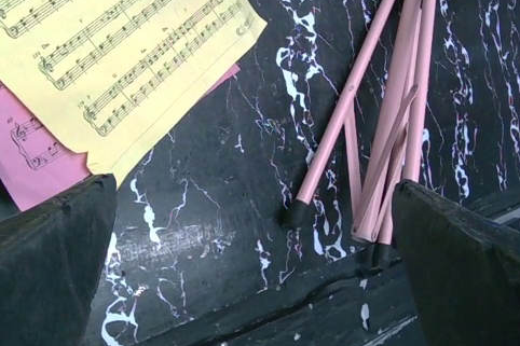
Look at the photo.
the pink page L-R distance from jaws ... 5 inches to the left
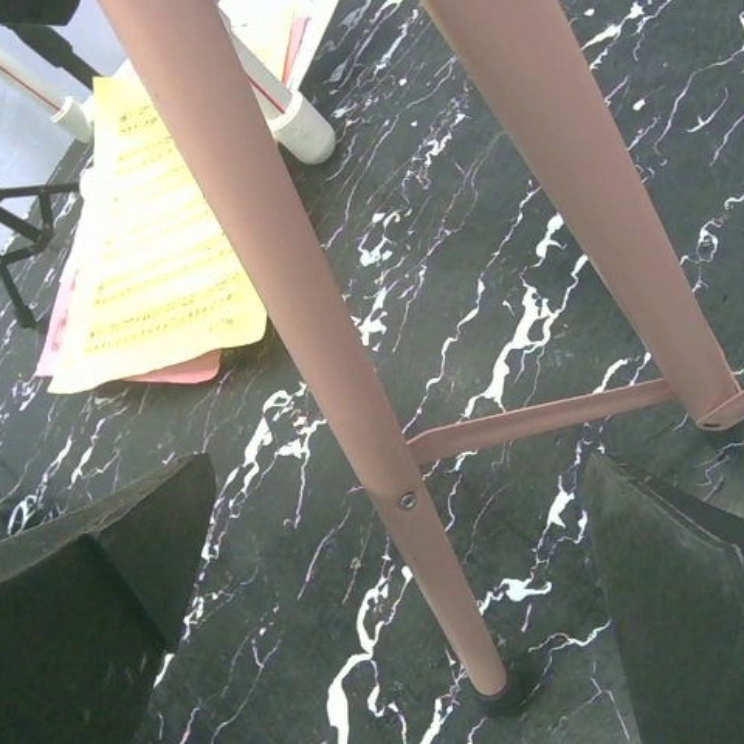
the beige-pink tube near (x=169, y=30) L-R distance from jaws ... 1 inch to the left
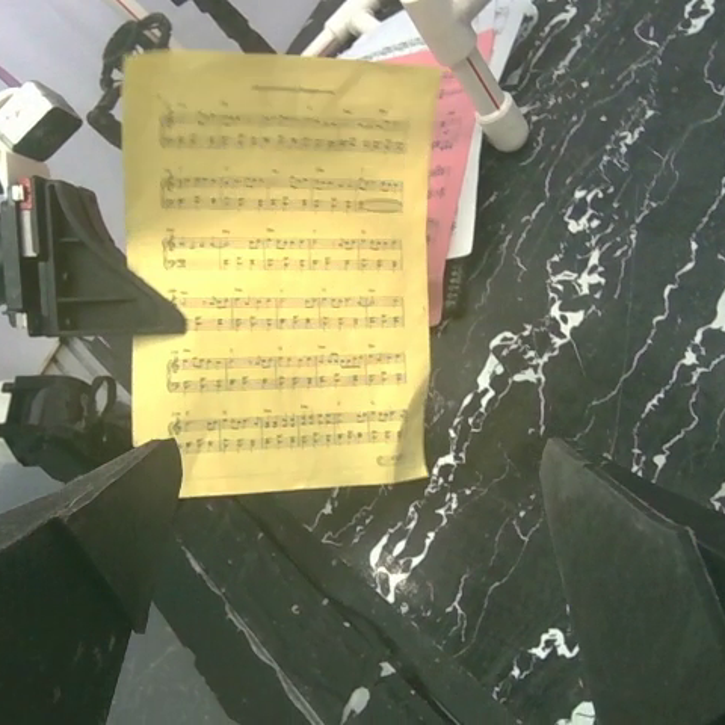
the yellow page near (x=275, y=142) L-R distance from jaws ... 2 inches to the left
